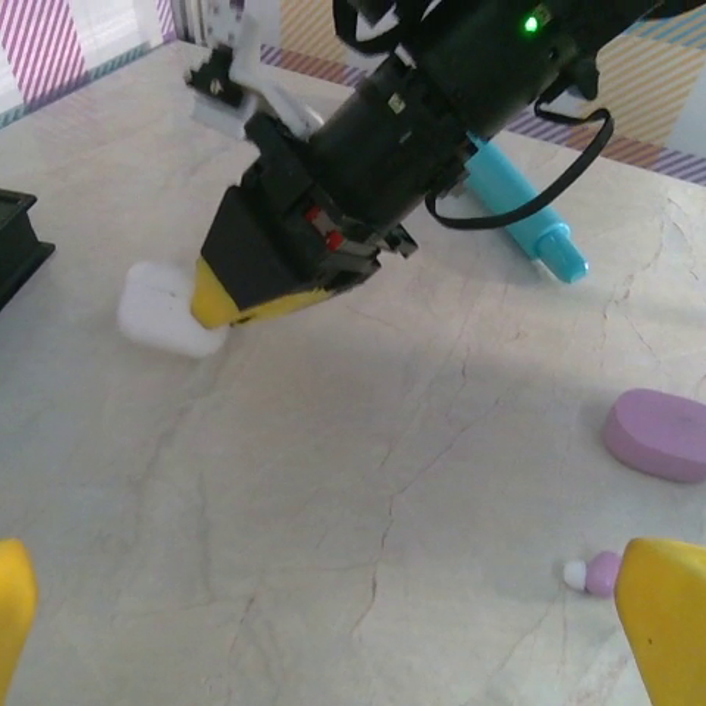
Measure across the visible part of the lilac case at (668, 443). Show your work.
Real span ~ 4.4 cm
Opposite edges: (659, 476), (682, 397)
Span in the image = sqrt((682 - 659)**2 + (476 - 397)**2) = 82 px
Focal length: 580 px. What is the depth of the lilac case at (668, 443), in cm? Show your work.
Depth = focal length * real span / span in the image = 580 * 4.4 / 82 = 31.1 cm
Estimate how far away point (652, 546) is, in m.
0.088
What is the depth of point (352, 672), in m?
0.232
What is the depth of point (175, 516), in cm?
27.4
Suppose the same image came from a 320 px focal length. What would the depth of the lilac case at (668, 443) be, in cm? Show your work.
Depth = focal length * real span / span in the image = 320 * 4.4 / 82 = 17.2 cm
